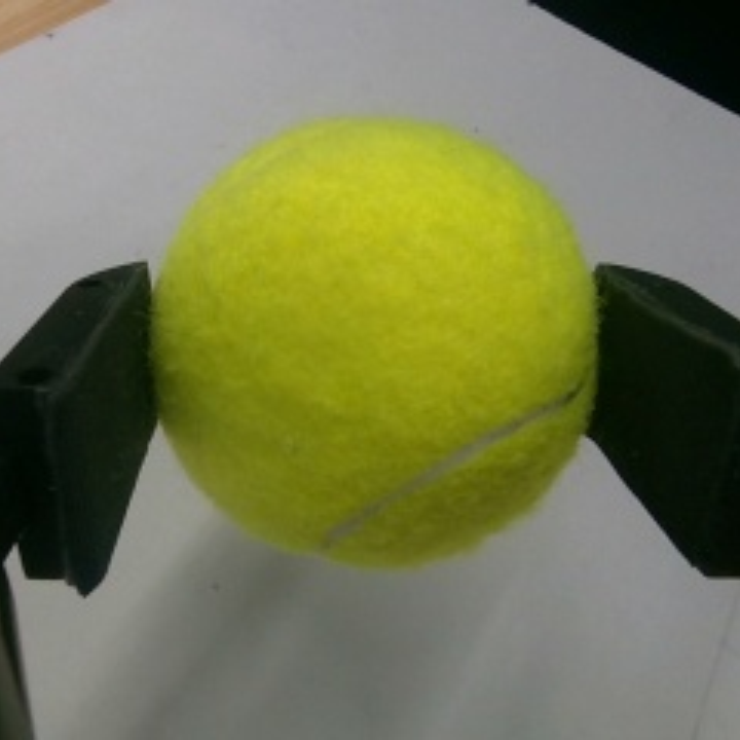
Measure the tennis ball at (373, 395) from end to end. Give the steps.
Actual span ≈ 6.6 cm
Edge pixels: (373, 118), (373, 565)
Apparent span = 565 − 118 = 447 px
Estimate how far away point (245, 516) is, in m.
0.105
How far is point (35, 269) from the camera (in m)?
0.195
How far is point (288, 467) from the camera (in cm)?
9.6
